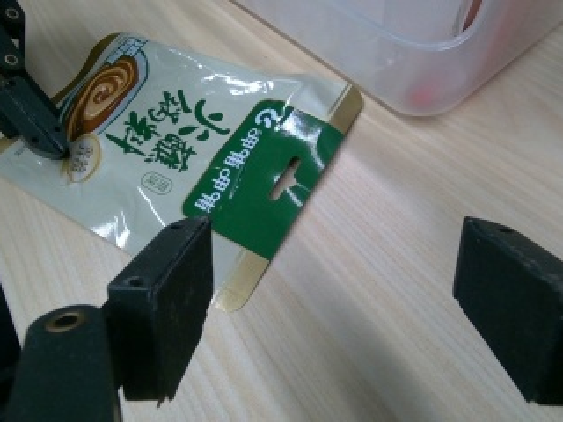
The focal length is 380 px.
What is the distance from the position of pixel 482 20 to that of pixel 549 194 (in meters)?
0.078

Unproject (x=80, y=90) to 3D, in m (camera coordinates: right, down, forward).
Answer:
(-0.114, -0.069, 0.221)

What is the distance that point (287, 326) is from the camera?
0.492ft

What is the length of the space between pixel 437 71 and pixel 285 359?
0.426ft

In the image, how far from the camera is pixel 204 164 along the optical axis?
7.33 inches

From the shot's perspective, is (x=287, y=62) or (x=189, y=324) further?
(x=287, y=62)

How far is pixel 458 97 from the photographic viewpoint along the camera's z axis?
0.174 m

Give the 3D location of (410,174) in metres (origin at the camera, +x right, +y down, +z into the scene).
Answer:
(0.059, -0.017, 0.173)

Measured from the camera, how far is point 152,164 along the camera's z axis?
19.1 cm

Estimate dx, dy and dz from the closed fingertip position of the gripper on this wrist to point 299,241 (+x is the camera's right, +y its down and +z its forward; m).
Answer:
(-0.005, 0.007, 0.055)

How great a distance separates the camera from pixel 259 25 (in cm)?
24.6

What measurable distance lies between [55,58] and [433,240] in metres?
0.271

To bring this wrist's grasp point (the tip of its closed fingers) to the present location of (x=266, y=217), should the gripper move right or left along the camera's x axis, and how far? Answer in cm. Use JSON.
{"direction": "left", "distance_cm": 2.0}

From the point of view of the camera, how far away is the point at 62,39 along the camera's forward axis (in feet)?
0.912

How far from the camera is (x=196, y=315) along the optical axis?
8.6 cm

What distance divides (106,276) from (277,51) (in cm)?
15.8

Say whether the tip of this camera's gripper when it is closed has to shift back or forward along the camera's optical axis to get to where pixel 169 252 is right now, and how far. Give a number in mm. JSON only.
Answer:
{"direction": "back", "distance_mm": 34}

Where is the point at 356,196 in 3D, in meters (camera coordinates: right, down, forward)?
(0.034, -0.007, 0.173)

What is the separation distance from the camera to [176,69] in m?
0.215

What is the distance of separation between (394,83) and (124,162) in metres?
0.137

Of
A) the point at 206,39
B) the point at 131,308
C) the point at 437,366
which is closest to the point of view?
the point at 131,308

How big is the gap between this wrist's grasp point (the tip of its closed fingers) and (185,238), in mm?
44

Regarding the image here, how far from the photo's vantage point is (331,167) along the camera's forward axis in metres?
0.183

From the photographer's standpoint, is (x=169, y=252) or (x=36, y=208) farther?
(x=36, y=208)

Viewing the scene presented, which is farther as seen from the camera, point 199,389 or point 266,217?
point 266,217

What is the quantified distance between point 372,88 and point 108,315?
0.165 meters

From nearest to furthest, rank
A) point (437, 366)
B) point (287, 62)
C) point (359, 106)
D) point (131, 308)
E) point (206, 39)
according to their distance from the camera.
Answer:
point (131, 308) → point (437, 366) → point (359, 106) → point (287, 62) → point (206, 39)
